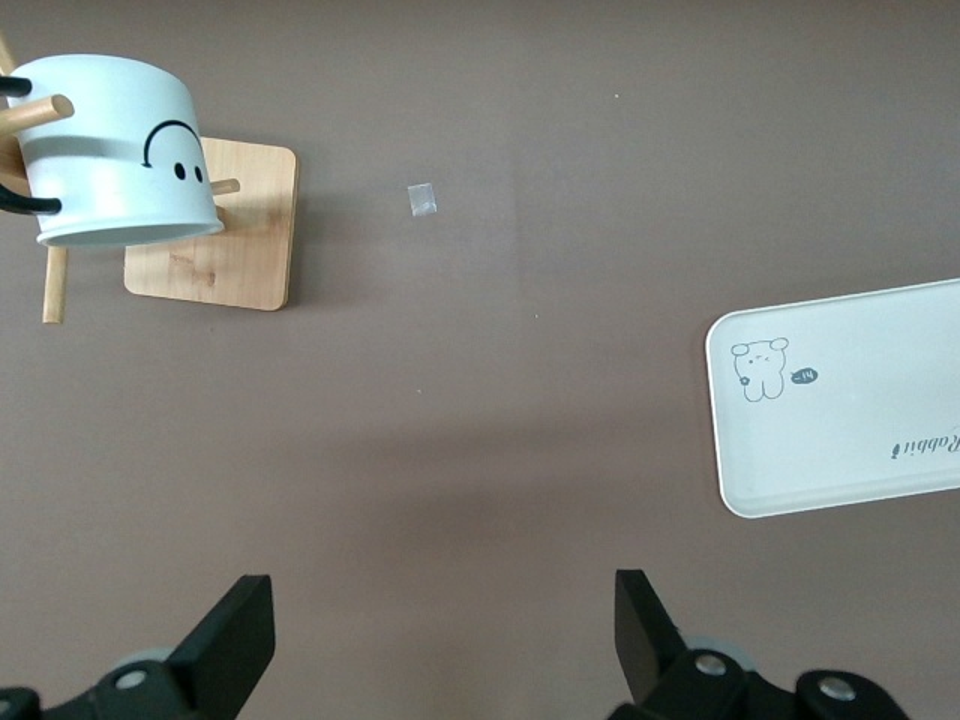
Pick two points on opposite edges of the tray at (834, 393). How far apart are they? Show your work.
Actual size ~ 21.6 cm
Opposite edges: (827, 298), (856, 501)
Size in pixels = sqrt((856 - 827)**2 + (501 - 298)**2) = 205 px
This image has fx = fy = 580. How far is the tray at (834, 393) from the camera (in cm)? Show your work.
Distance from the camera = focal length * actual size / size in pixels = 580 * 21.6 / 205 = 61.1 cm
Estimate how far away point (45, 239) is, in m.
0.304
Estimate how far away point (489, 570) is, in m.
0.614
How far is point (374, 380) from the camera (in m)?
0.594
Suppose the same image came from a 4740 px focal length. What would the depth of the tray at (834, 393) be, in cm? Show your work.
Distance from the camera = focal length * actual size / size in pixels = 4740 * 21.6 / 205 = 499.4 cm
